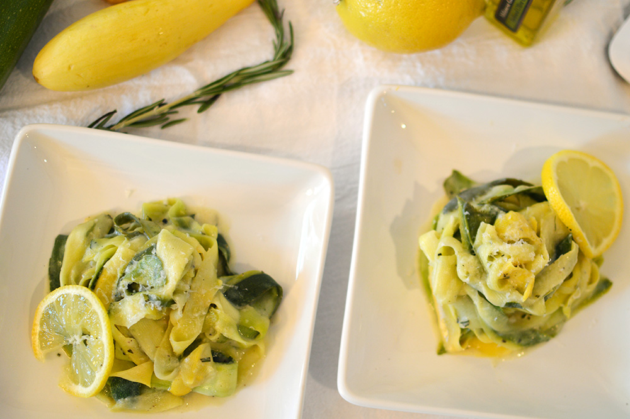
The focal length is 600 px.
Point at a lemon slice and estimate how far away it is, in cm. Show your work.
Pixel: (584, 199)
Opposite edges: (561, 151), (608, 247)
Size in pixels = √((608 - 561)² + (247 - 151)²) = 107 px
Actual size ≈ 5.8 cm
Depth = focal length × actual size / size in pixels = 600 × 5.8 / 107 = 32.5 cm
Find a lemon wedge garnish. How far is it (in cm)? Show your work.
Pixel: (76, 338)
Opposite edges: (58, 288), (95, 393)
Size in pixels = √((95 - 58)² + (393 - 288)²) = 111 px
Actual size ≈ 5.5 cm
Depth = focal length × actual size / size in pixels = 600 × 5.5 / 111 = 29.7 cm
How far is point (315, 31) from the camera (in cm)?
36.2
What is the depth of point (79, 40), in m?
0.315
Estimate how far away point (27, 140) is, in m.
0.318
